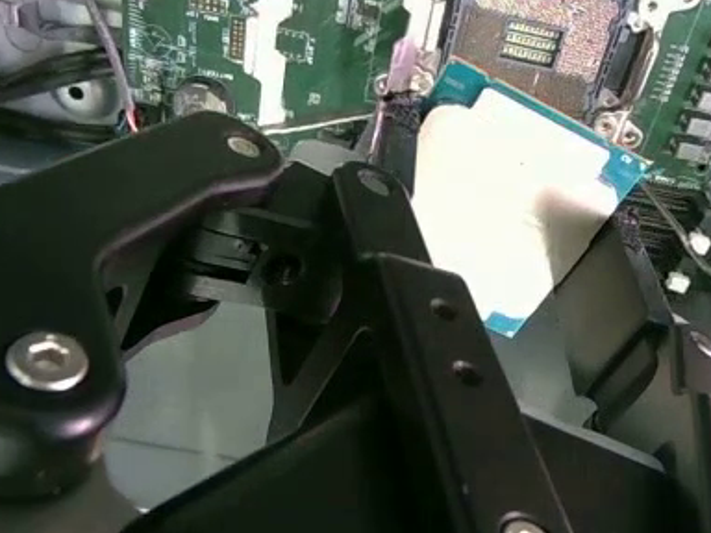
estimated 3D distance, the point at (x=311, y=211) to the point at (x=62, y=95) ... 9 inches
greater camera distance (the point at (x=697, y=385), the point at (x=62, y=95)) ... the point at (x=62, y=95)
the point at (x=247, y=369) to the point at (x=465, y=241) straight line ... 4 inches
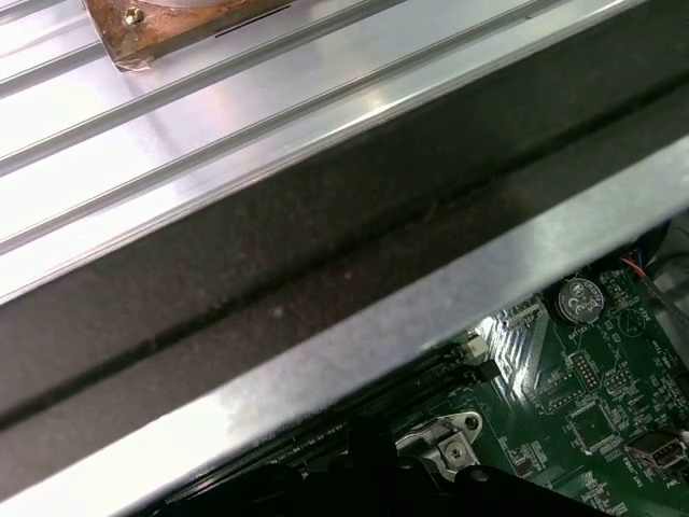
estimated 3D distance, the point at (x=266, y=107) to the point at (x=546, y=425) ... 8 inches
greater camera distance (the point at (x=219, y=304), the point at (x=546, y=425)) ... the point at (x=546, y=425)
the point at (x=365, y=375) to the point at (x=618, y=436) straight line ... 8 inches
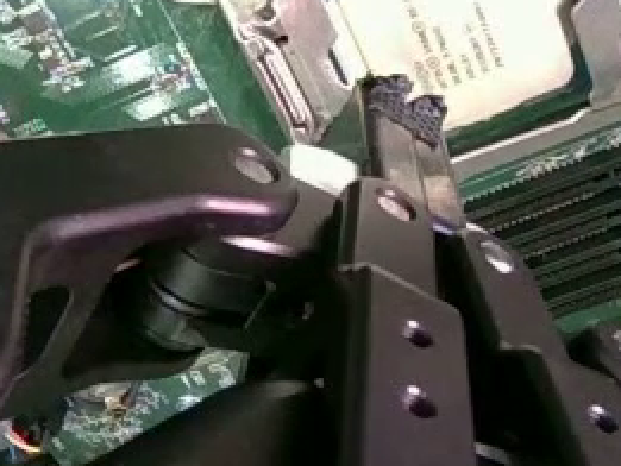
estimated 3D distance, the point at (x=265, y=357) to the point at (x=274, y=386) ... 1 inch
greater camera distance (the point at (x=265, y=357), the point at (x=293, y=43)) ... the point at (x=293, y=43)
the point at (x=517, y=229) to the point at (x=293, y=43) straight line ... 3 inches
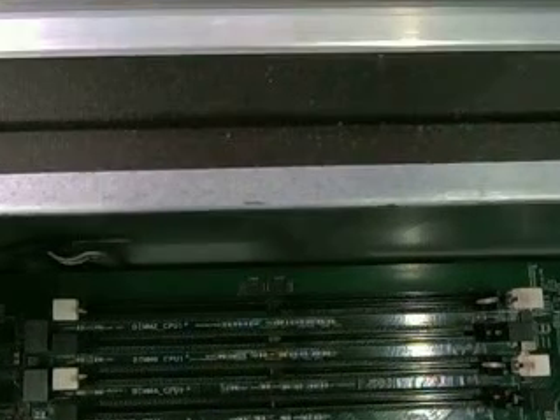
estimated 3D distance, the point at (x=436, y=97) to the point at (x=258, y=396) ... 6 inches
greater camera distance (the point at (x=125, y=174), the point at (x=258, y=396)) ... the point at (x=258, y=396)
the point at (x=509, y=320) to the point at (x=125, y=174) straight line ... 7 inches
